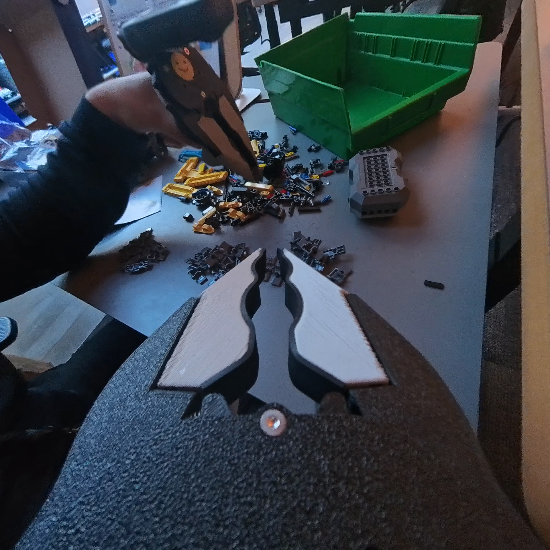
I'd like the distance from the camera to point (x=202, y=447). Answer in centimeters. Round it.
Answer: 5 centimeters
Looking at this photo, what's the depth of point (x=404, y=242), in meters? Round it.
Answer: 0.26 meters
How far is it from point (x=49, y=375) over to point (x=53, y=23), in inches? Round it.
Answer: 32 inches
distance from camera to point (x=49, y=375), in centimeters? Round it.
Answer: 41 centimeters
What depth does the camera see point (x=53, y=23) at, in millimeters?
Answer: 552 millimeters
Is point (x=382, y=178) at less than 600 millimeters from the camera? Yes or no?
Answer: Yes
